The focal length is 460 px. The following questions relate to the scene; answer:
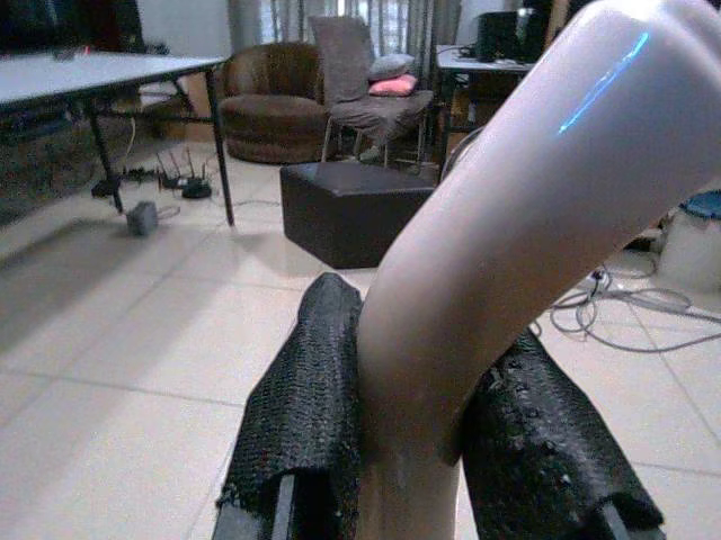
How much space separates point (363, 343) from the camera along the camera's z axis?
0.236 feet

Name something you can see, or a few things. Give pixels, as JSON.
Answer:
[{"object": "dustpan handle", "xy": [507, 246]}]

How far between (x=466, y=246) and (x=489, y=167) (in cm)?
1.1

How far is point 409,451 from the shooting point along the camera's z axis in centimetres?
7.3

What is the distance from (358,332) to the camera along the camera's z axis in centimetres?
7.4

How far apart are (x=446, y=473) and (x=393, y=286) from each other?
0.118 feet

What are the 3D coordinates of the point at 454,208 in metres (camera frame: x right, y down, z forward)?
(0.013, -0.008, 0.063)

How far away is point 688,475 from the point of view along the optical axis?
34.48 inches

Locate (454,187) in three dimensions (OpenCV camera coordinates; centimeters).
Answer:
(1.3, -1.1, 6.5)

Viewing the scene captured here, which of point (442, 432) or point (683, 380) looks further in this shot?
point (683, 380)

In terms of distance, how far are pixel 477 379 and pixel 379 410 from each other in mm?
16

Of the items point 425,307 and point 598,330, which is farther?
point 598,330

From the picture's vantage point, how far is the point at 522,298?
0.061 metres

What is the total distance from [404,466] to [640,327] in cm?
140.8

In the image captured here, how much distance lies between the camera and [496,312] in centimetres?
6.2

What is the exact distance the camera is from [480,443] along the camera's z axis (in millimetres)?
64

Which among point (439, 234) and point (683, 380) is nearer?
point (439, 234)

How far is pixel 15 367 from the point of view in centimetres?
109.6
